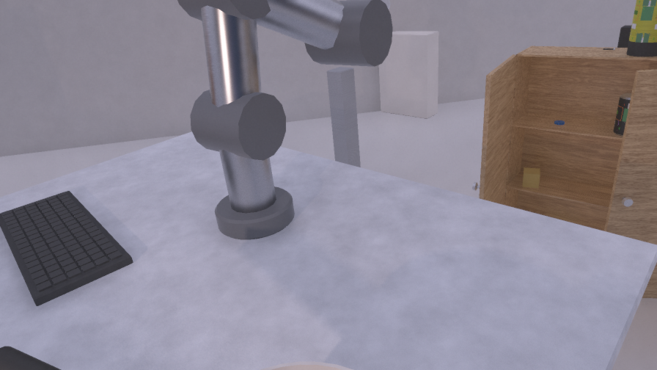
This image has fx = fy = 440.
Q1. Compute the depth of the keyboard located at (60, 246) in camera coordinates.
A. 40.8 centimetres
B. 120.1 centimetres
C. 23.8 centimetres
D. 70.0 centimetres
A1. D. 70.0 centimetres

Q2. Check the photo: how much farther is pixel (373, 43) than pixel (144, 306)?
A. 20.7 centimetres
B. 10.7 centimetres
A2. B. 10.7 centimetres

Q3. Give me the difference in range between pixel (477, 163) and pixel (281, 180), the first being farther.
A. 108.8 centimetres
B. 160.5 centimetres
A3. B. 160.5 centimetres

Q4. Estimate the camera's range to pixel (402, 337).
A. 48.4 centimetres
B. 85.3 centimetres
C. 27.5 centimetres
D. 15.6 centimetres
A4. A. 48.4 centimetres

